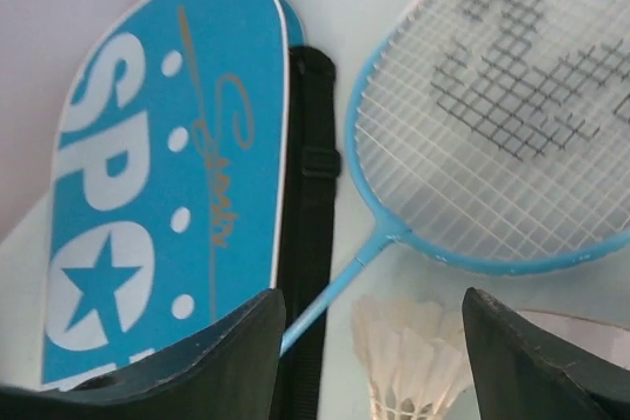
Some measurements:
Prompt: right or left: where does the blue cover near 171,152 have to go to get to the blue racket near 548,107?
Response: right

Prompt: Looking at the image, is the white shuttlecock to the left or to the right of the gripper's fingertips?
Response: right

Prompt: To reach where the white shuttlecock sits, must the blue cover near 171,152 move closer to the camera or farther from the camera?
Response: closer

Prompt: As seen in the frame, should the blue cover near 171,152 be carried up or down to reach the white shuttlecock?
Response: down

